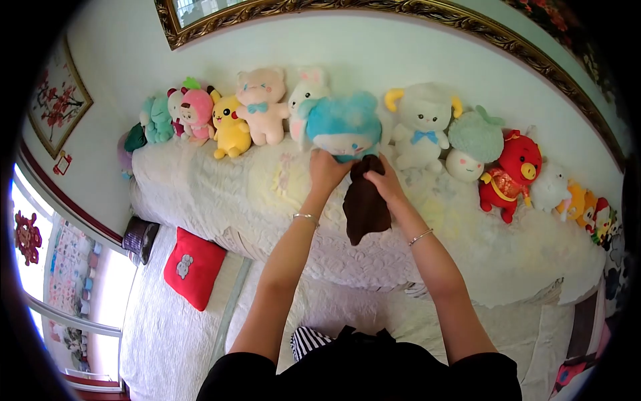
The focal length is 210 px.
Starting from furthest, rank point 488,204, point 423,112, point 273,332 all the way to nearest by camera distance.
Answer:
point 488,204
point 423,112
point 273,332

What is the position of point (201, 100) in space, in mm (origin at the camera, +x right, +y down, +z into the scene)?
(-434, -365, 547)

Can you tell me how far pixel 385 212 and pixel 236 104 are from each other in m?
0.547

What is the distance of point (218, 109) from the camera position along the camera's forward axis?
0.561m

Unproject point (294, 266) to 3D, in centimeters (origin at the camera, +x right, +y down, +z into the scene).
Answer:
(-6.1, 11.3, 36.7)

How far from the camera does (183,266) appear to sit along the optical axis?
862 millimetres

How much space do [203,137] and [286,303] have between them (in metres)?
0.684

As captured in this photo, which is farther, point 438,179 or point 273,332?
point 438,179

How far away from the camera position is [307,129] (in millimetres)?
407

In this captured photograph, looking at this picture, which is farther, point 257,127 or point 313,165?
point 257,127

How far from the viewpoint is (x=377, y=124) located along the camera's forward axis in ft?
1.168

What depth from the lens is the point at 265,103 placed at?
1.655ft

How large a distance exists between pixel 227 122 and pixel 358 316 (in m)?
0.938

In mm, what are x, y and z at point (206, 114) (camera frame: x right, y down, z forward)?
(-420, -318, 575)

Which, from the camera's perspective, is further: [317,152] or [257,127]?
[257,127]

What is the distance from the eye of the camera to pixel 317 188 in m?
0.430

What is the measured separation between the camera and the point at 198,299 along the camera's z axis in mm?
816

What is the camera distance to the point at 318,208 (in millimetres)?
425

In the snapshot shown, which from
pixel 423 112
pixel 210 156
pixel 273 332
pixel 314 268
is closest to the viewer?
pixel 273 332

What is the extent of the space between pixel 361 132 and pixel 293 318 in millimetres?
861

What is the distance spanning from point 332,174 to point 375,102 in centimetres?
17.6

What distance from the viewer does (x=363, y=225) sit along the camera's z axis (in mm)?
459

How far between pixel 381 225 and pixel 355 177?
0.418ft
